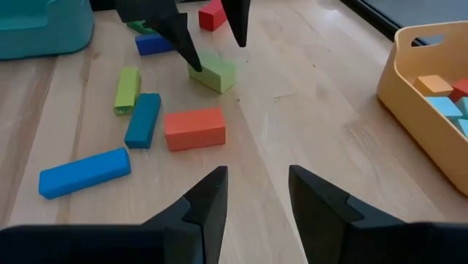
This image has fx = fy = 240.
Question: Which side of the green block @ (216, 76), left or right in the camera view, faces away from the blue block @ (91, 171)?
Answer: right

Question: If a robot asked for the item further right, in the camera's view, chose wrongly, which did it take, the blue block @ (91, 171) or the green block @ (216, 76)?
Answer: the blue block

